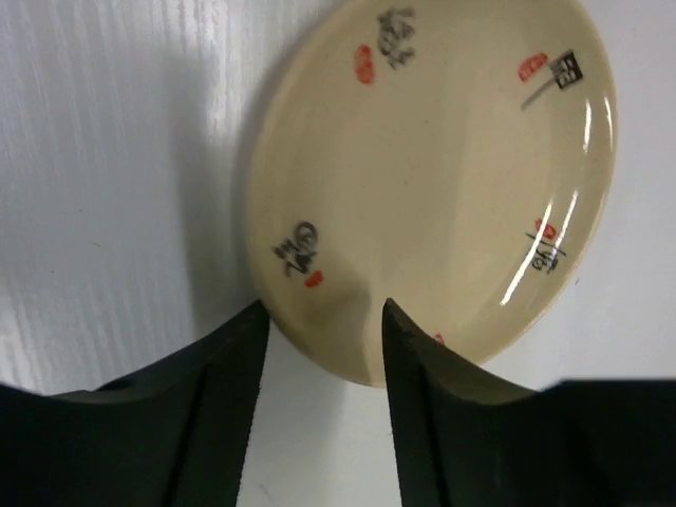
Tell me the distance from the viewpoint to the cream plate @ (x=433, y=180). (Unit: m) 0.151 meters
Is the point at (x=657, y=359) more in the foreground than the point at (x=168, y=261)? Write 1 for yes and 0 for no. 0
closer one? the point at (x=394, y=364) / the point at (x=148, y=466) the point at (x=148, y=466)
